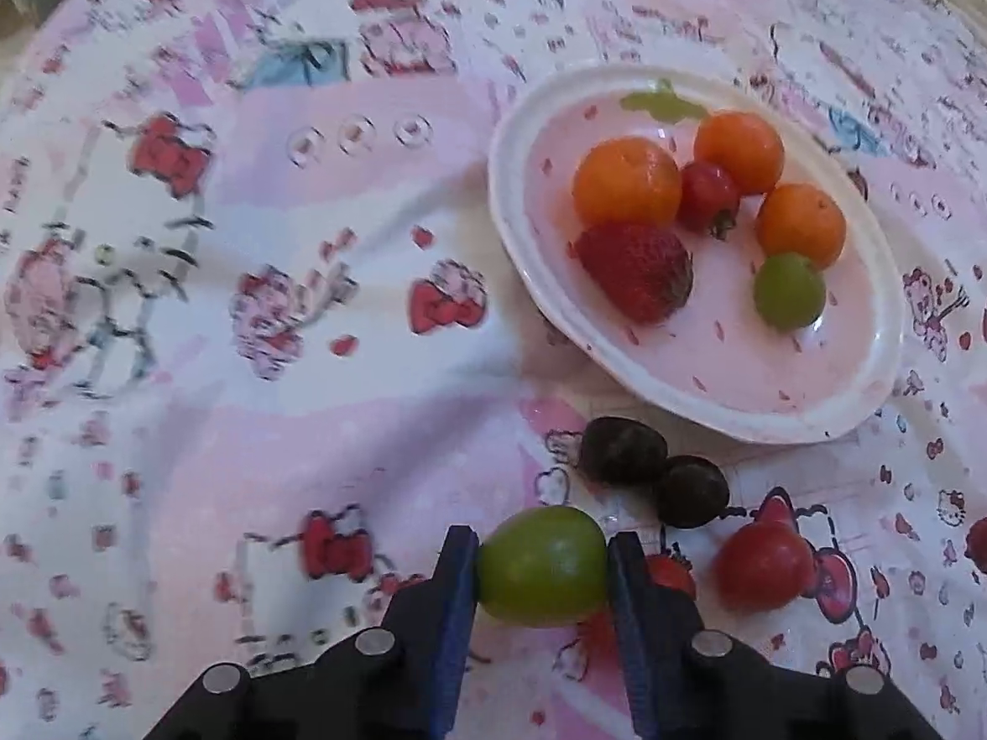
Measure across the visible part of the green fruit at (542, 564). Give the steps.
Physical span ≈ 2.9 cm
Edges: (542, 506), (542, 627)
Span in the image = 627 - 506 = 121 px
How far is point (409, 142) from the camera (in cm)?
17.9
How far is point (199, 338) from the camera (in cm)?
15.2
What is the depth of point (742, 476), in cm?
17.7
